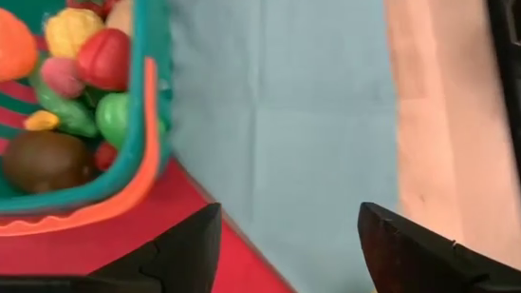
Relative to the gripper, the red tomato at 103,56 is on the left.
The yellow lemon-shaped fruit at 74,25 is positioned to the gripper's left.
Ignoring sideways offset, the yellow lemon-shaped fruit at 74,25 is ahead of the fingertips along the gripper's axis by 165 mm.
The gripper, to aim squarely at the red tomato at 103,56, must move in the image up.
